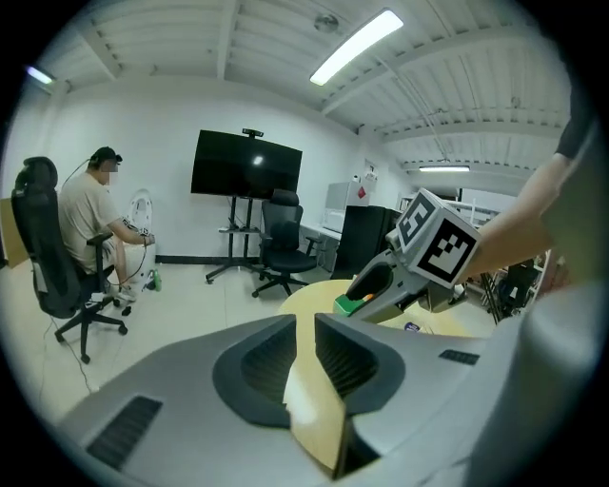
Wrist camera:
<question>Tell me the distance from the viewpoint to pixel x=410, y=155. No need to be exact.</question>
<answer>4.79 m</answer>
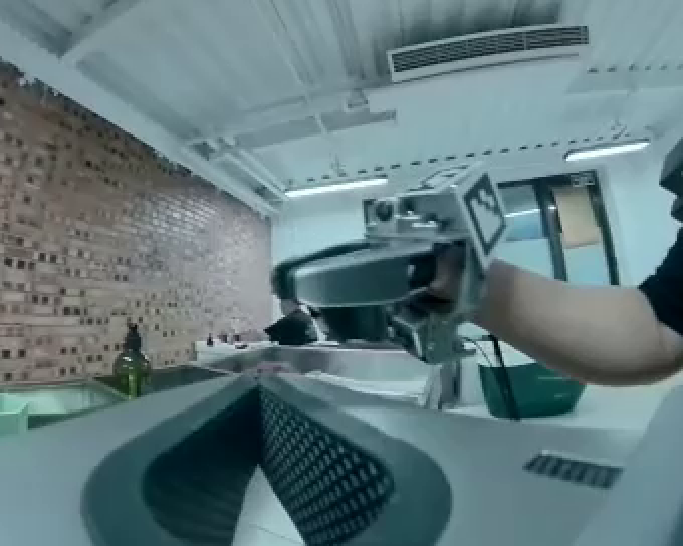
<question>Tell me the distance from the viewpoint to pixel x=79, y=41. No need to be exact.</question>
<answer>1.69 m</answer>
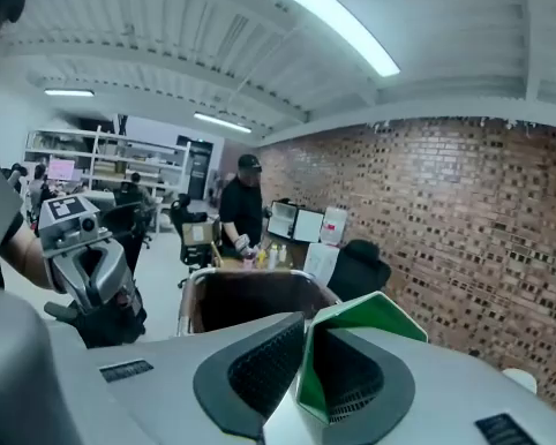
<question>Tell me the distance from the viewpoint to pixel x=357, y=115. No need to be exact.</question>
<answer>3.15 m</answer>
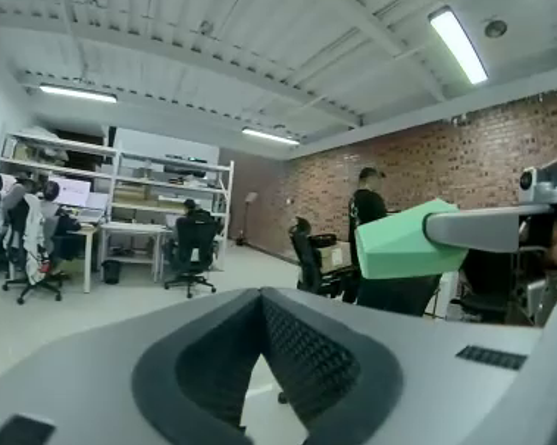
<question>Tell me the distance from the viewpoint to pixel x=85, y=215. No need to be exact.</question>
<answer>4.01 m</answer>
